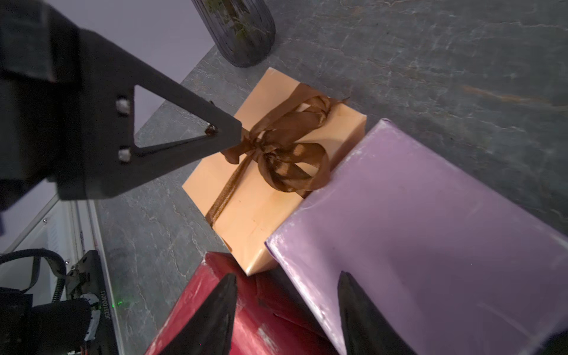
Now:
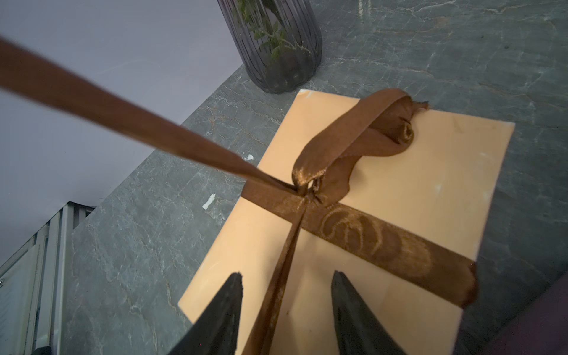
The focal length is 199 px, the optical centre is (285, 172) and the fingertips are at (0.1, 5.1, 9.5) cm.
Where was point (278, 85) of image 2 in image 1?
[243, 61]
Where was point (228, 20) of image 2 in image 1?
[200, 11]
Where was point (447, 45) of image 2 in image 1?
[356, 29]
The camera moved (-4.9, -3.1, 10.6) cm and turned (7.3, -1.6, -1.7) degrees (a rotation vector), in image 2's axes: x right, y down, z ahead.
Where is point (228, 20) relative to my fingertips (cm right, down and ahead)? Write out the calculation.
Same point in image 1: (200, 11)
Lens distortion: small, but non-square pixels can throw off triangulation
Depth ~ 21.0 cm
Right of the camera ~ -6.1 cm
Down from the camera ~ -15.0 cm
Offset = (right, down, depth) - fingertips = (-6.1, -15.0, 21.0) - (0.1, 5.1, 9.5) = (-6.2, -20.1, 11.5) cm
Between the fingers? no
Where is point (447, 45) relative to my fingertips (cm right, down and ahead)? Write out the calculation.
Same point in image 1: (356, 29)
Lens distortion: small
Corrected for the turn = (356, 29) rotated by (-7.3, 1.6, 1.7) degrees = (360, 65)
Shift in x = 360 - 447 = -87 px
Pixels from centre = 360 - 285 = 75 px
Depth = (focal length * move right - pixels from centre * move ahead) / shift = (199 * (-4.9) - 75 * 10.6) / (-87) = (-975.1 - 795) / (-87) = -1770.1 / (-87) = 20.3 cm
Right of the camera ~ 16.5 cm
Down from the camera ~ -12.1 cm
Offset = (right, down, depth) - fingertips = (16.5, -12.1, 20.3) - (0.1, 5.1, 9.5) = (16.4, -17.2, 10.8) cm
Between the fingers? no
